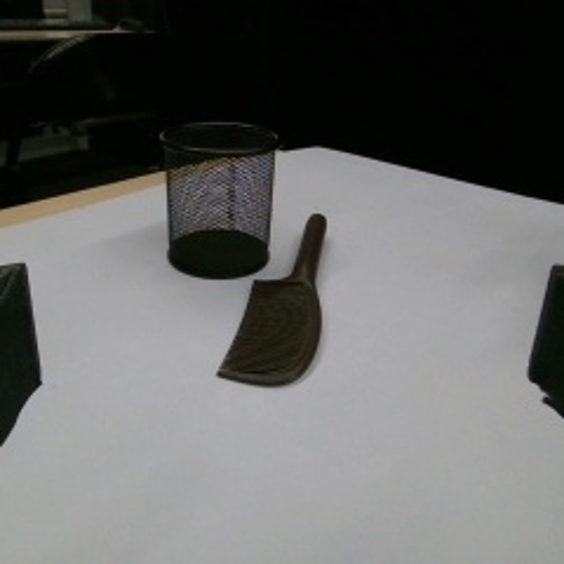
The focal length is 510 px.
In a mirror-image copy of this picture, where would the handle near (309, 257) be relative to the cup: left or right?
Left.
If you cut out the handle and the cup and pasted them in a row keeping their left-to-right order, which would be leftmost, the cup or the handle?
The cup.
Does a band rising from the image's bottom edge touch the cup before it touches the handle?
No.
